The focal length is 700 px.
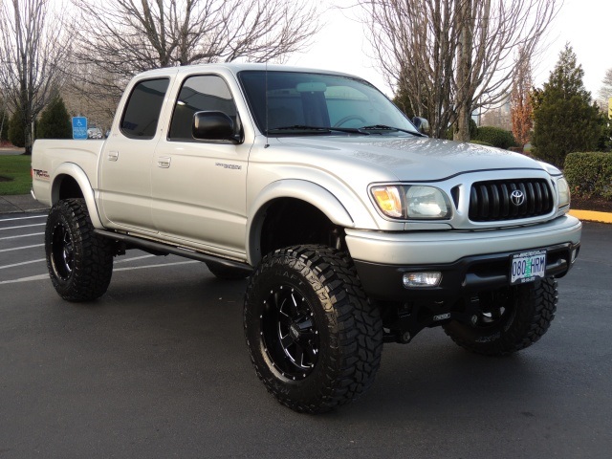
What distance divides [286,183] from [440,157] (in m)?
0.88

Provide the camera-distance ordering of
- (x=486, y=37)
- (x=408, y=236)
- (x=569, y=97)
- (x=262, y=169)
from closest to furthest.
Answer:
(x=408, y=236) < (x=262, y=169) < (x=486, y=37) < (x=569, y=97)

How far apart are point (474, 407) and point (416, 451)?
27.7 inches

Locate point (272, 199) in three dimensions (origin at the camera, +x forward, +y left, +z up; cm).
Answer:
(414, 20, 18)

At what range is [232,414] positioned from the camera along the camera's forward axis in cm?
393

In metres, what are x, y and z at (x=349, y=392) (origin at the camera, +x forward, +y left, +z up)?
(3.75, -0.23, -0.87)

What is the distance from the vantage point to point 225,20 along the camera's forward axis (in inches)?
703

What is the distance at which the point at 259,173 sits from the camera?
4.28 meters

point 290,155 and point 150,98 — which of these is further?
point 150,98

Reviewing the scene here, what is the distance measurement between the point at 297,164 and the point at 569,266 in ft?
5.70

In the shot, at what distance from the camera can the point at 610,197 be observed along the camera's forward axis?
516 inches

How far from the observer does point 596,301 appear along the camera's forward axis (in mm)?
6457

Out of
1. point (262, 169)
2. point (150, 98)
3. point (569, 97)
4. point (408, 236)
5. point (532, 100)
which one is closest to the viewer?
point (408, 236)

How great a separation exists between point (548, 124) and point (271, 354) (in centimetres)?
1461

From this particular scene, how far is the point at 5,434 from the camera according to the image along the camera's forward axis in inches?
144

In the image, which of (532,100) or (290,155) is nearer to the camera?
(290,155)

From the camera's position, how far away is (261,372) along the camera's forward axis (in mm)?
4152

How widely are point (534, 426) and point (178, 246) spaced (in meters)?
2.76

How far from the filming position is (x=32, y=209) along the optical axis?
1455 cm

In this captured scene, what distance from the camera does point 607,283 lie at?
7.22m

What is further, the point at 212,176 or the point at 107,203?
the point at 107,203

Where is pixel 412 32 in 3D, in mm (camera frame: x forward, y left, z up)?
(11117, -1684, 3105)

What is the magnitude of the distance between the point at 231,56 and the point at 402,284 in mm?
15569
